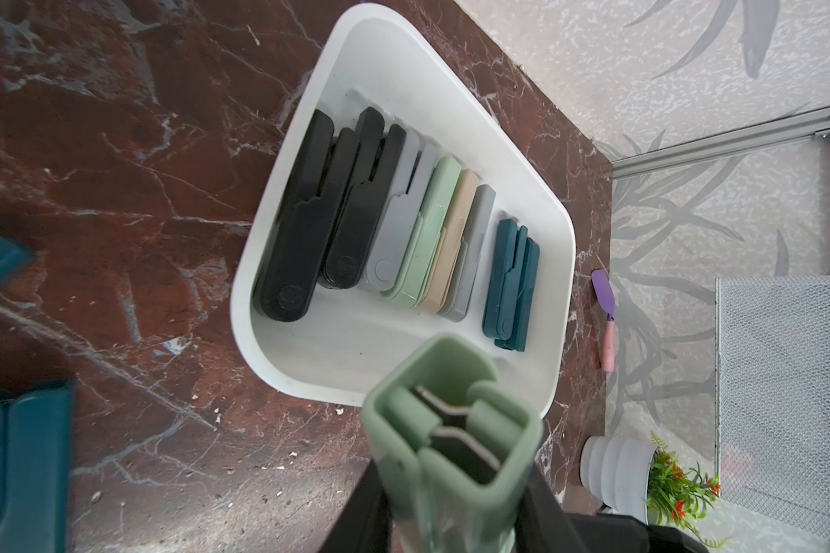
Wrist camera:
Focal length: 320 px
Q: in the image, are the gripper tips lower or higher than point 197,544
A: higher
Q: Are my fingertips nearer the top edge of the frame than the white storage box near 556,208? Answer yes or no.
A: no
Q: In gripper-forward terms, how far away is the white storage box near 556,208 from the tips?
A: approx. 0.329 metres
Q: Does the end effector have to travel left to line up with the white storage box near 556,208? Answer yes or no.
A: no
